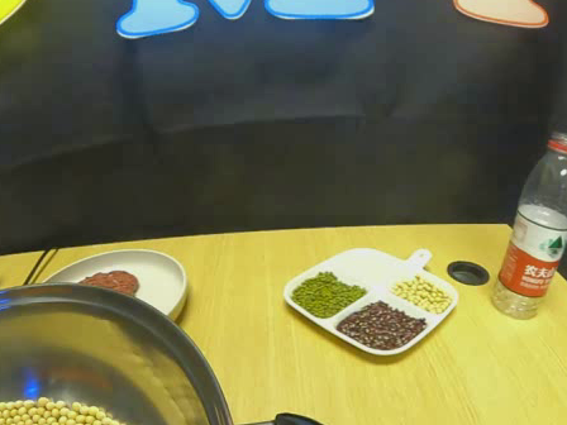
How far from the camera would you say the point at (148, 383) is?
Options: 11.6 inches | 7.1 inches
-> 7.1 inches
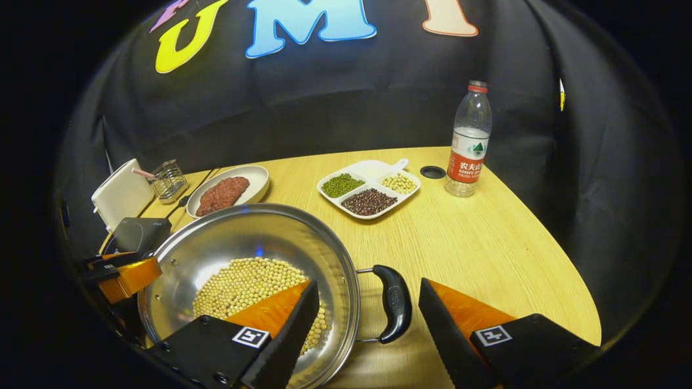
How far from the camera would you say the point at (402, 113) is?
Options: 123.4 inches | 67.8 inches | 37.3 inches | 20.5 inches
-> 20.5 inches
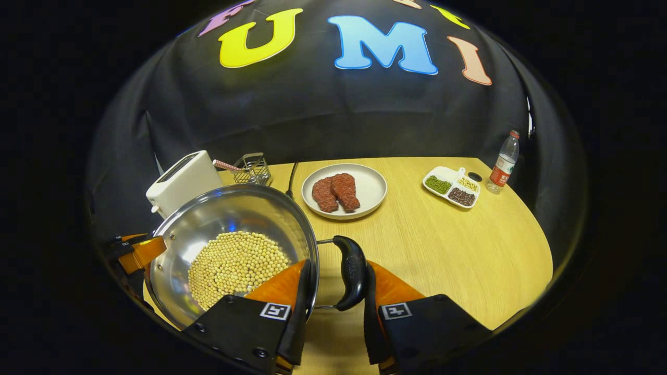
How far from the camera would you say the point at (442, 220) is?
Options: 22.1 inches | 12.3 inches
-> 12.3 inches
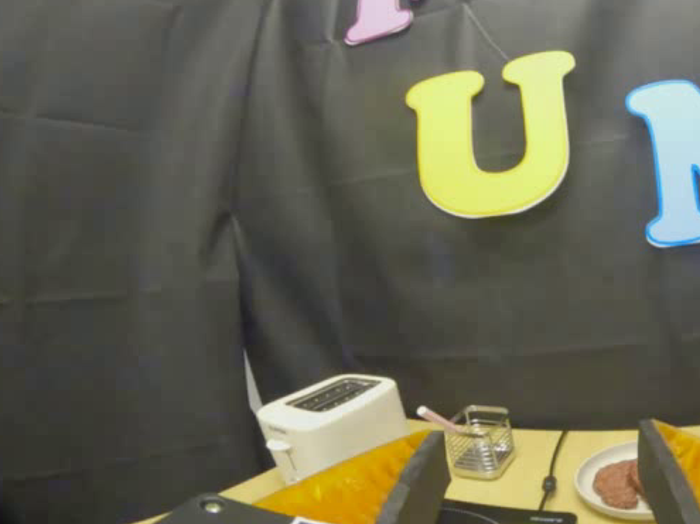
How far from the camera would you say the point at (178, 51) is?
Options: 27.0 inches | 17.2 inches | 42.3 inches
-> 42.3 inches
